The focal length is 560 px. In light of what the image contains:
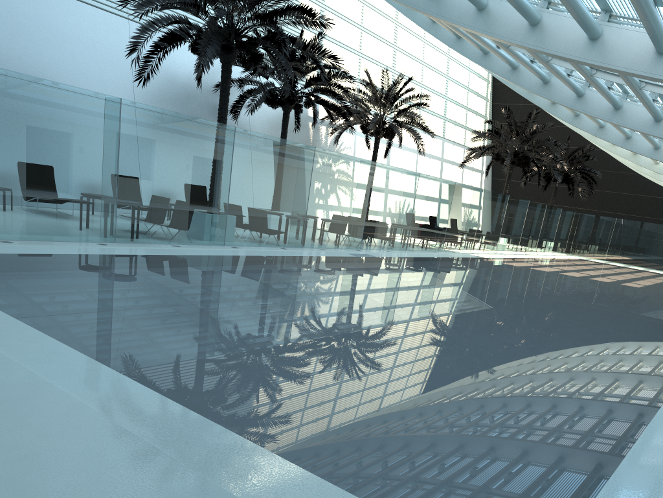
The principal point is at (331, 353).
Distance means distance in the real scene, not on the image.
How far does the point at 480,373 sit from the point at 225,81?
10.7 m

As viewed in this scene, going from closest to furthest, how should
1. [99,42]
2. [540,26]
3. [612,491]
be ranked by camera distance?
[612,491]
[540,26]
[99,42]

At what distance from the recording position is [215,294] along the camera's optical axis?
316 inches

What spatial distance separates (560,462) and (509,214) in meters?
24.7

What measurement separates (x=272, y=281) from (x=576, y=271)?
705 inches

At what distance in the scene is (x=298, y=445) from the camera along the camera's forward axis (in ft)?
12.2

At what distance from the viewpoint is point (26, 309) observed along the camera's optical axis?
5.84 m

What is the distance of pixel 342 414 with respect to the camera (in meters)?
4.37

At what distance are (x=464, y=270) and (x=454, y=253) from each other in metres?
5.87

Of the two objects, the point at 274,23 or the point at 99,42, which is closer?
the point at 274,23

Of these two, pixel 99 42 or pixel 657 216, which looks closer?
pixel 99 42

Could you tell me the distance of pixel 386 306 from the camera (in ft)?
29.9

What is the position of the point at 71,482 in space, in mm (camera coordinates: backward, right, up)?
(-2823, -1300, -642)

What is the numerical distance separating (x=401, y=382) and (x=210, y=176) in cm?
886

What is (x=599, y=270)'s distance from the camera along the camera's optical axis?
2624cm

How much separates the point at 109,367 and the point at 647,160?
2546 centimetres

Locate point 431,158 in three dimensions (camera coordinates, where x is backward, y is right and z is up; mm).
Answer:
(-33029, 5853, 11431)

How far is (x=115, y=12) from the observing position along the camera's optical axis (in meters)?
16.9

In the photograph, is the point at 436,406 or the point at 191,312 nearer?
the point at 436,406

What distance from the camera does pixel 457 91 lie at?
3514 centimetres

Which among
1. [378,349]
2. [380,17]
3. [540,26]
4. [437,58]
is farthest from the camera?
[437,58]

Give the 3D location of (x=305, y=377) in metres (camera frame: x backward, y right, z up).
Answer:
(-5.09, -0.23, -0.21)

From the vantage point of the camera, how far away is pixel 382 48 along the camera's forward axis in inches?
1114
